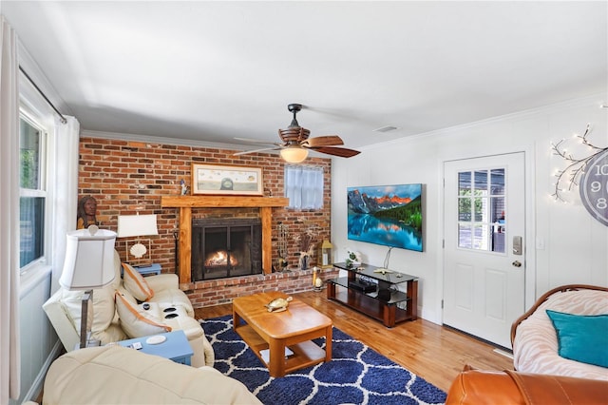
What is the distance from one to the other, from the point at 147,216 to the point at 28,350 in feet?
6.19

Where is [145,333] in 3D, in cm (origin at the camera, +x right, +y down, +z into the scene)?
(-112, 92, 225)

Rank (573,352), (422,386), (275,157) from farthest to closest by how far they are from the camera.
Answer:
(275,157) > (422,386) > (573,352)

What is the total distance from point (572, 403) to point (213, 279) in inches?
172

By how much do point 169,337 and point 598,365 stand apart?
2.69 metres

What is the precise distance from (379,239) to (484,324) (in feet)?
5.42

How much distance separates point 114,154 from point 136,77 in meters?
2.25

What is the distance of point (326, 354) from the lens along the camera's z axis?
2.86 metres

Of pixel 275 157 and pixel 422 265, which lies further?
pixel 275 157

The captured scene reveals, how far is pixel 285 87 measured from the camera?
244 cm

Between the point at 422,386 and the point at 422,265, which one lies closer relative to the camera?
the point at 422,386

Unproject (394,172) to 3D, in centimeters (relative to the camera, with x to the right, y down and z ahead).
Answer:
(127, -42, 446)

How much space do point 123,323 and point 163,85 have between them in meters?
1.79

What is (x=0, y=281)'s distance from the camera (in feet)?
4.50

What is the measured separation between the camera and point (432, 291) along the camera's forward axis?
3904 millimetres

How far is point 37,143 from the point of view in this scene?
2781mm

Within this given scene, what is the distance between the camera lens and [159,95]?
262 centimetres

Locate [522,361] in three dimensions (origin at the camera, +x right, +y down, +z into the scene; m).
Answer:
(1.42, 1.03, 2.06)

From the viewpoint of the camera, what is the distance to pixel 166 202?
4.20 metres

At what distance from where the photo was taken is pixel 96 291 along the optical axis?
2.34 m

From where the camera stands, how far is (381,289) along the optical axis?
3938 mm

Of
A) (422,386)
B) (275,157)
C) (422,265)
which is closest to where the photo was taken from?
(422,386)

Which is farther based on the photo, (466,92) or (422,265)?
(422,265)
